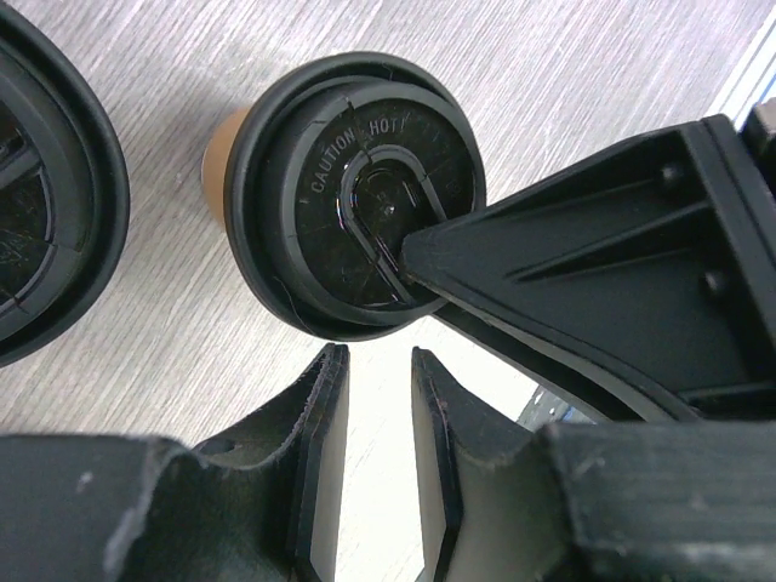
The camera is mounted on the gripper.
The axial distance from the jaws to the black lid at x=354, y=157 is 34 millimetres.
